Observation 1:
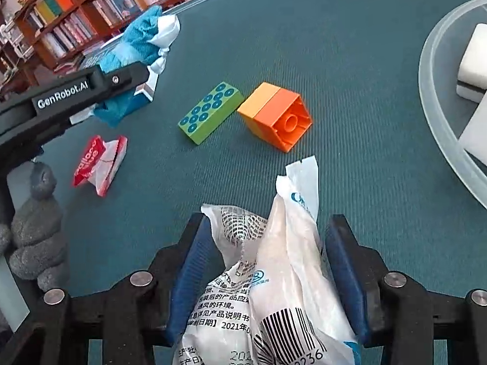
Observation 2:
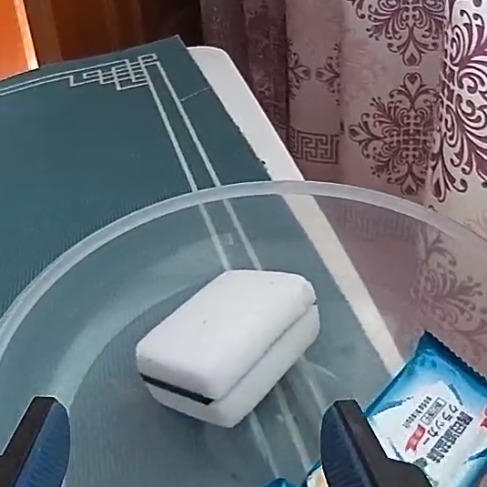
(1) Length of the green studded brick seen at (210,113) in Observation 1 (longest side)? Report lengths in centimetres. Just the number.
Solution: 6.1
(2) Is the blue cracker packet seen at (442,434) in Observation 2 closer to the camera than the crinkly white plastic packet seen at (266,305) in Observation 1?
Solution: No.
